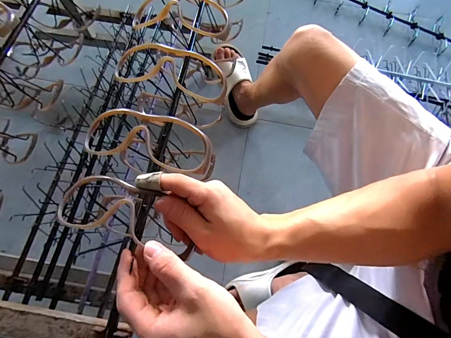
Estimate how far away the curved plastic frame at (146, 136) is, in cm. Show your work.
Opposite edges: (90, 125), (212, 153)
Real size ≈ 13.4 cm
Apparent size = √((212 - 90)² + (153 - 125)²) = 125 px
Focal length ≈ 290 px
Distance = focal length × real size / apparent size = 290 × 13.4 / 125 = 31.1 cm
